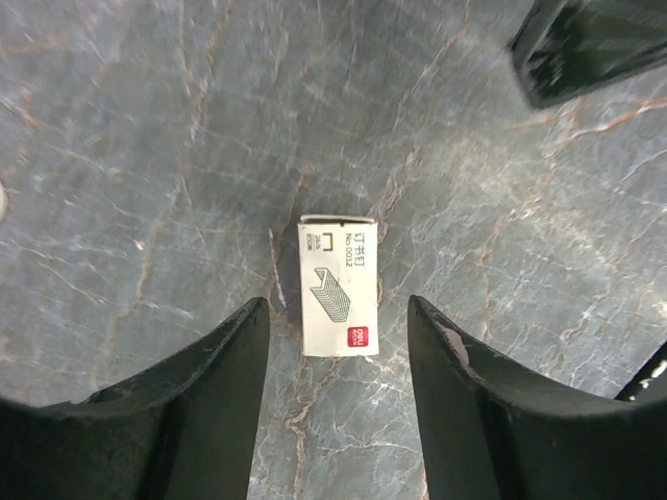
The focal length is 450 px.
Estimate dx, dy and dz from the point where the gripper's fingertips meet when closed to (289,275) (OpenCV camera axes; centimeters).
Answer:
(-2.0, -0.8, 4.5)

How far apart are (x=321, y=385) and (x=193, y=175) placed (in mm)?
107

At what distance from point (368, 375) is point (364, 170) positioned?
0.090 metres

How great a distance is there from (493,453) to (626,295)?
0.546 ft

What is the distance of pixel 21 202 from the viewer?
19.0cm

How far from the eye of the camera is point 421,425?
124 mm

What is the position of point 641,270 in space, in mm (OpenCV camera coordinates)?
(134, 9, 192)

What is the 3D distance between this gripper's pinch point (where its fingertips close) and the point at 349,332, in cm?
3.5

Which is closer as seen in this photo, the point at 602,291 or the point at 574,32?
the point at 574,32

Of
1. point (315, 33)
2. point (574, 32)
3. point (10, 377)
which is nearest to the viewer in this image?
point (574, 32)

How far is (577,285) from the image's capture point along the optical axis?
0.634 feet

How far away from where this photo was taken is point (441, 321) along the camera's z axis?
0.117m

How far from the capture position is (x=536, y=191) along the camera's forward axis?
18.7 centimetres

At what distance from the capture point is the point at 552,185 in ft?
0.611

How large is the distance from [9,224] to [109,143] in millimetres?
57

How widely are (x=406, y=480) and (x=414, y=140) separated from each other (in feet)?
0.511

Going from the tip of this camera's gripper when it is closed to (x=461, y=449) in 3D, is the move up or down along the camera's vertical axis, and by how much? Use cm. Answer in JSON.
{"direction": "down", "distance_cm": 1.8}

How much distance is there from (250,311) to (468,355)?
0.061m

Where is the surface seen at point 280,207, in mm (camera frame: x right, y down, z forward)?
(-22, -18, 189)

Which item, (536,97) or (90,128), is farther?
(90,128)

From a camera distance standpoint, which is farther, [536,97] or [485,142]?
[485,142]

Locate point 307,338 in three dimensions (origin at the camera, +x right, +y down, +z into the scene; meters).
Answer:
(-0.010, 0.035, 0.181)

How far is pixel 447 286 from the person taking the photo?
0.194 m

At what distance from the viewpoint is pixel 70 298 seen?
0.197 m

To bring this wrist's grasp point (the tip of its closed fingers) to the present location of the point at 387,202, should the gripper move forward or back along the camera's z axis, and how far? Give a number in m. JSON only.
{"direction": "forward", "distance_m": 0.039}

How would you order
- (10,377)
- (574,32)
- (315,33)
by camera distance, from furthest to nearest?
(10,377) > (315,33) > (574,32)

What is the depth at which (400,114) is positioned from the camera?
18.2 centimetres
